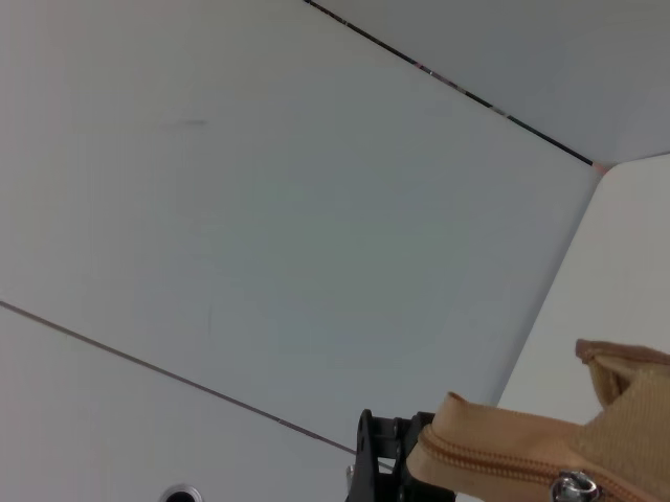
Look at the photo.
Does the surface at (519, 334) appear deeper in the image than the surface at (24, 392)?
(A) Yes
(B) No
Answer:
A
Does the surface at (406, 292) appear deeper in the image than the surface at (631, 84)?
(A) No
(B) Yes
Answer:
B
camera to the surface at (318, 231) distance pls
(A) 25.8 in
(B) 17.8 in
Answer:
A
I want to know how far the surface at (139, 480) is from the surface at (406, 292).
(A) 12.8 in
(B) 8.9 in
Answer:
A
